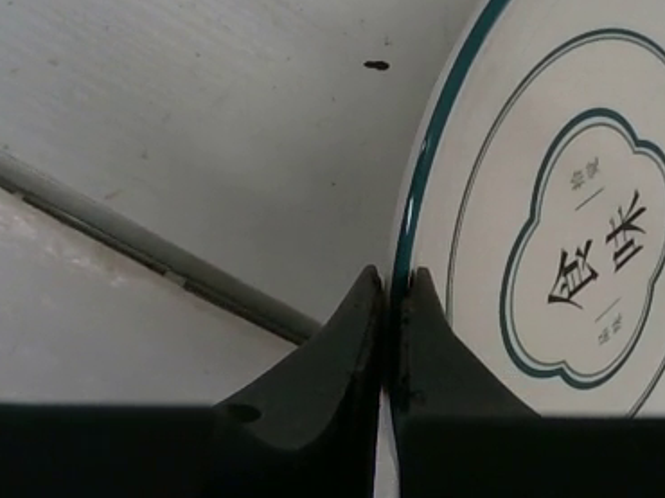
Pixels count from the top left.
The surface at (261, 283) has a depth from the camera of 10.4 inches.
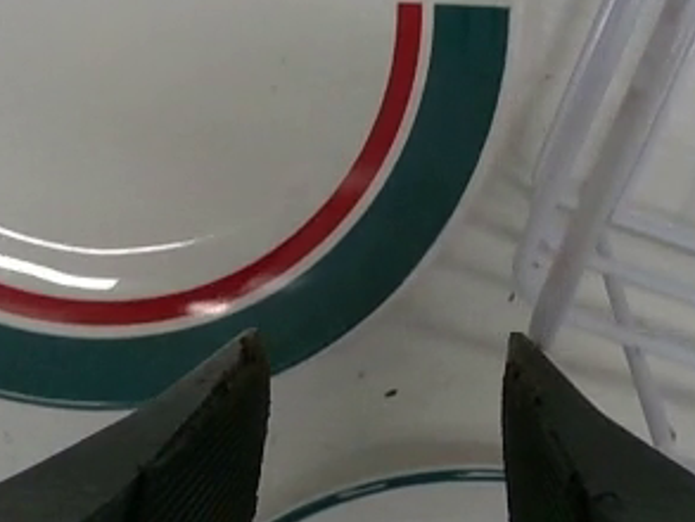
The surface at (534, 136) has a depth from the camera of 9.6 inches.
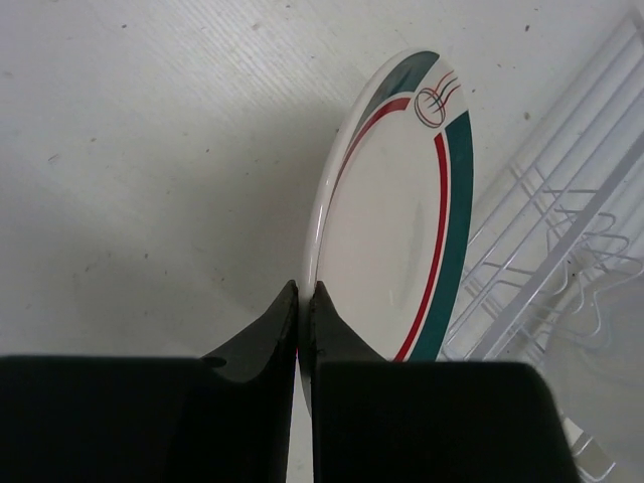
The surface at (533, 59) has a depth from the camera of 13.6 inches.
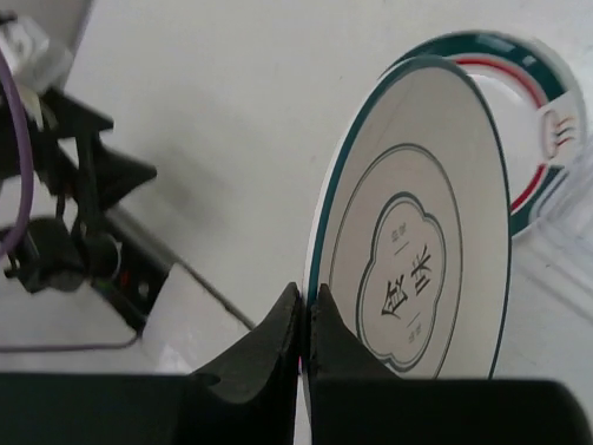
The surface at (336, 104) has a depth from the camera of 19.8 inches.
